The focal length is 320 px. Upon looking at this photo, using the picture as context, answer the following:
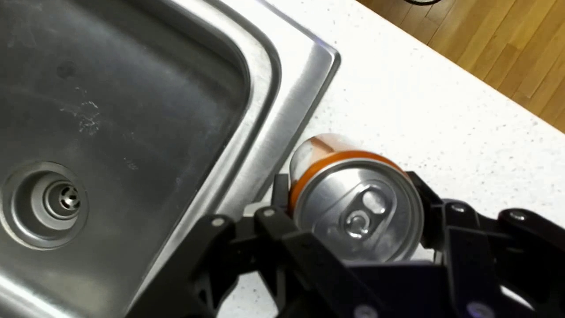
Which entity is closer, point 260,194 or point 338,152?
point 338,152

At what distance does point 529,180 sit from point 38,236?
0.561 m

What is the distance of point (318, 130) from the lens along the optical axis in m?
0.288

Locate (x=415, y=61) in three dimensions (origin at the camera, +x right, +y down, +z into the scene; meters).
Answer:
(0.118, -0.089, 0.293)

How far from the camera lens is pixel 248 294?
35.1 cm

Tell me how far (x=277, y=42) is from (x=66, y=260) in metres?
0.382

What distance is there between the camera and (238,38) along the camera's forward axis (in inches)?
10.80

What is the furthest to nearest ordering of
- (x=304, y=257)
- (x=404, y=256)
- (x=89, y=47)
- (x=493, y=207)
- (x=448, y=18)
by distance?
1. (x=448, y=18)
2. (x=89, y=47)
3. (x=493, y=207)
4. (x=404, y=256)
5. (x=304, y=257)

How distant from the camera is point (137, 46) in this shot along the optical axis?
1.274 ft

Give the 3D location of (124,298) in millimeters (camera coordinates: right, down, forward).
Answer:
(-207, 179, 418)

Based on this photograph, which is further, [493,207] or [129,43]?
[129,43]

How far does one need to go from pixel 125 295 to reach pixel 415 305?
0.435 m

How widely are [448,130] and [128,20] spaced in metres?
0.374

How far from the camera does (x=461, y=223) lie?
0.381 ft

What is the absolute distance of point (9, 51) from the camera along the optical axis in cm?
38.7

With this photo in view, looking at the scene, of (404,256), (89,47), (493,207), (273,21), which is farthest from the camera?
(89,47)

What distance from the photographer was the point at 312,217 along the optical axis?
146mm

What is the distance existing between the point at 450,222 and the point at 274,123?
17.8 centimetres

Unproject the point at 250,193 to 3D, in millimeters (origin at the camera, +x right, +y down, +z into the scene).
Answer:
(-29, 29, 275)

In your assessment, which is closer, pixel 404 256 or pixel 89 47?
pixel 404 256

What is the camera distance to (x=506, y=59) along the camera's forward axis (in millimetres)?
1067

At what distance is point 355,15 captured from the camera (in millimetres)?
287

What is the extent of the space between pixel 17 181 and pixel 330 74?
1.336 ft
